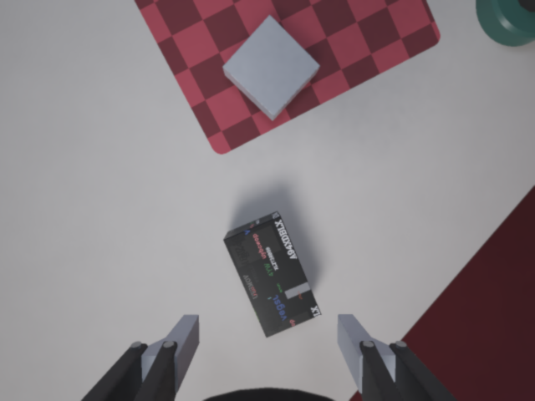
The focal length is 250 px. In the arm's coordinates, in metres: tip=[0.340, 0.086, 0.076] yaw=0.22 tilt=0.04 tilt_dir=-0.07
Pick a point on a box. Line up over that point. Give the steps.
Box: at (272, 274)
Spot straight below the gripper: (264, 273)
Offset right in the image ≈ 0.008 m
Offset up in the image ≈ -0.002 m
Image right, in the arm's axes = (cos(yaw), sin(yaw)) = (cos(0.22), sin(0.22)) = (0.976, 0.218)
Image up, in the arm's axes = (-sin(yaw), cos(yaw)) = (-0.218, 0.976)
Move = offset right × image right + offset up × image up = 0.008 × (0.976, 0.218) + (-0.002) × (-0.218, 0.976) = (0.008, 0.000) m
Target = tip + move = (0.340, 0.086) + (0.008, 0.000) = (0.348, 0.086) m
Length of the move = √(0.008² + 0.000²) = 0.008 m
Lined up to begin with (within 0.02 m)? 0.008 < 0.02, so yes
